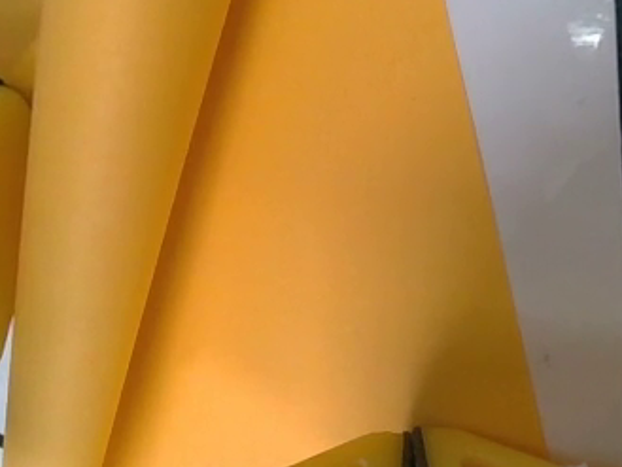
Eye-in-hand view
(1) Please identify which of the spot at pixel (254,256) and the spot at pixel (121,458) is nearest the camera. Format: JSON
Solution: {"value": "spot at pixel (254,256)"}
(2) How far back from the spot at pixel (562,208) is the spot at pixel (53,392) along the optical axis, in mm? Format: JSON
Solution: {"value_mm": 40}
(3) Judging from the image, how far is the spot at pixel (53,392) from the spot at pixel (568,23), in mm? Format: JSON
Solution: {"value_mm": 86}
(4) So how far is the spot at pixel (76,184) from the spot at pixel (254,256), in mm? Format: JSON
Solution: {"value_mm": 25}
